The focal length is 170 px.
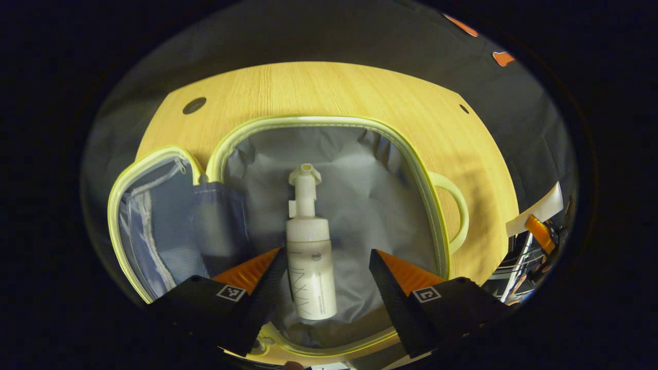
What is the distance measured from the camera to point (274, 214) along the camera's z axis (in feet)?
0.633

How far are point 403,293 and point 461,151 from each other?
469 mm

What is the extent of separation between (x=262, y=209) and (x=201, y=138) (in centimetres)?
20.0

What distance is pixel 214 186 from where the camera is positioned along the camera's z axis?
0.433 ft

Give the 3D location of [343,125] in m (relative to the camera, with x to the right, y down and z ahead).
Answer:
(0.020, -0.090, 0.193)

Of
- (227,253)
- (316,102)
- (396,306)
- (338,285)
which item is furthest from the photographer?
(316,102)

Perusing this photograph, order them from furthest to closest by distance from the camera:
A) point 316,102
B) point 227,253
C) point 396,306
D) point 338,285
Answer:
point 316,102, point 338,285, point 227,253, point 396,306

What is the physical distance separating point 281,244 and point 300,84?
362 millimetres

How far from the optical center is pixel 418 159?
0.609 ft

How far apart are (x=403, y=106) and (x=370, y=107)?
0.105 meters

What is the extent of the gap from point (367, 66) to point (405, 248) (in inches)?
22.62

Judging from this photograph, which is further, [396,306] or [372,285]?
[372,285]

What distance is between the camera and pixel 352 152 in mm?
224

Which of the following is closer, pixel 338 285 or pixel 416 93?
pixel 338 285

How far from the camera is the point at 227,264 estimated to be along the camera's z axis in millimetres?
116

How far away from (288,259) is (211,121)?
305 millimetres

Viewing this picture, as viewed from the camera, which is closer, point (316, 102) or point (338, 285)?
point (338, 285)

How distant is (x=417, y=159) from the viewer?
0.611 ft

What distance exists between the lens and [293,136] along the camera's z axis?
193 millimetres

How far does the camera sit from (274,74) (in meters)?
0.294

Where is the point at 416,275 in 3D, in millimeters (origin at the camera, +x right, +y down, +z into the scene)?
(65, 73, 92)

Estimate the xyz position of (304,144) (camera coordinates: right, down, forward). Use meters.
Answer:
(-0.031, -0.065, 0.205)

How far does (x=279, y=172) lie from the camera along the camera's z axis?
8.29 inches
